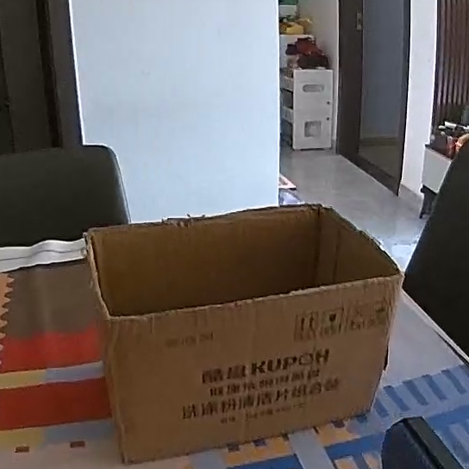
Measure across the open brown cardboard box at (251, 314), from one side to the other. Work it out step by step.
Real size ≈ 20.4 cm
Edges: (235, 212), (270, 436)
Size in the image = √((270 - 235)² + (436 - 212)²) = 227 px
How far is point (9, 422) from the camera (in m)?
0.471
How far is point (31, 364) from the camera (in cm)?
55.1
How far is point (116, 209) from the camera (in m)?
0.921
